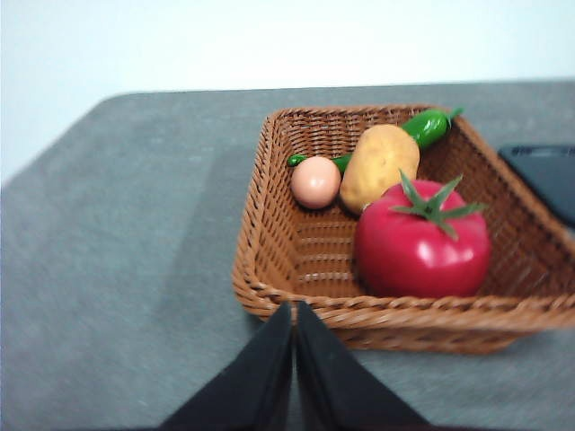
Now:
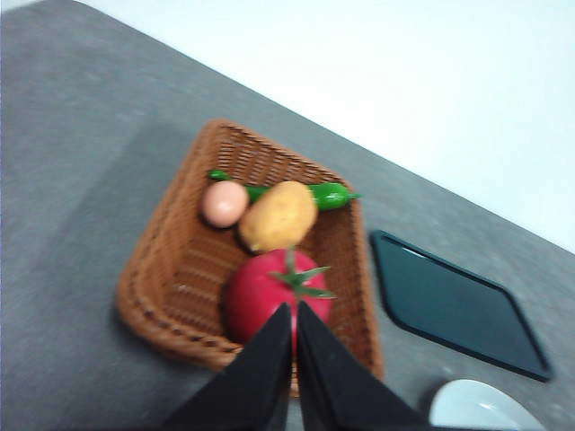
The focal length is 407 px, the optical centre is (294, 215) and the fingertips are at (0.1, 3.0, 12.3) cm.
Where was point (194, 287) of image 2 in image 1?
[321, 273]
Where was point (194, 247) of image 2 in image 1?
[305, 236]
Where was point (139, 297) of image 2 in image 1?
[258, 284]
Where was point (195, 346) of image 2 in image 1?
[340, 313]
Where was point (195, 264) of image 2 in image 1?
[312, 251]
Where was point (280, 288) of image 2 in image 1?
[412, 221]
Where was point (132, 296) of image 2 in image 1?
[251, 286]
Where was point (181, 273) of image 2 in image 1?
[301, 264]
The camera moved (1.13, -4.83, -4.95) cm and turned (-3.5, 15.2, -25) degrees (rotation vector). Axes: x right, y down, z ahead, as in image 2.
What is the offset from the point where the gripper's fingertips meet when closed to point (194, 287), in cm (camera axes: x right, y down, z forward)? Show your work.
Same point in image 1: (321, 273)
Lens distortion: small
Corrected for the turn = (321, 273) rotated by (3.5, -15.2, 25) degrees = (193, 232)
Parallax in y = 232 − 287 = -55 px
Pixels from centre = 232 − 215 = 17 px
Depth = (focal length × move down − pixels from centre × move ahead) ÷ parallax = (407 × (-4.83) − 17 × (-4.95)) ÷ (-55) = (-1965.81 − (-84.15)) ÷ (-55) = -1881.66 ÷ (-55) = 34.2 cm
Right of the camera = (x − centre x) × depth ÷ focal length = (194 − 294) × 34.2 ÷ 407 = -8.4 cm
Down from the camera = (y − centre y) × depth ÷ focal length = (287 − 215) × 34.2 ÷ 407 = 6.1 cm
From the fingertips = (right, down, depth) − fingertips = (-8.4, 6.1, 34.2) − (0.1, 3.0, 12.3) = (-8.5, 3.1, 21.9) cm
Between the fingers? no
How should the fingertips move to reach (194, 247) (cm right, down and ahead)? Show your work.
Same point in image 1: (305, 236)
Lens distortion: small
Corrected for the turn = (305, 236) rotated by (3.5, -15.2, 25) degrees = (194, 191)
Parallax in y = 191 − 247 = -56 px
Pixels from centre = 191 − 215 = -24 px
Depth = (focal length × move down − pixels from centre × move ahead) ÷ parallax = (407 × (-4.83) − (-24) × (-4.95)) ÷ (-56) = (-1965.81 − 118.8) ÷ (-56) = -2084.61 ÷ (-56) = 37.2 cm
Right of the camera = (x − centre x) × depth ÷ focal length = (194 − 294) × 37.2 ÷ 407 = -9.1 cm
Down from the camera = (y − centre y) × depth ÷ focal length = (247 − 215) × 37.2 ÷ 407 = 2.9 cm
From the fingertips = (right, down, depth) − fingertips = (-9.1, 2.9, 37.2) − (0.1, 3.0, 12.3) = (-9.2, -0.1, 24.9) cm
Between the fingers? no
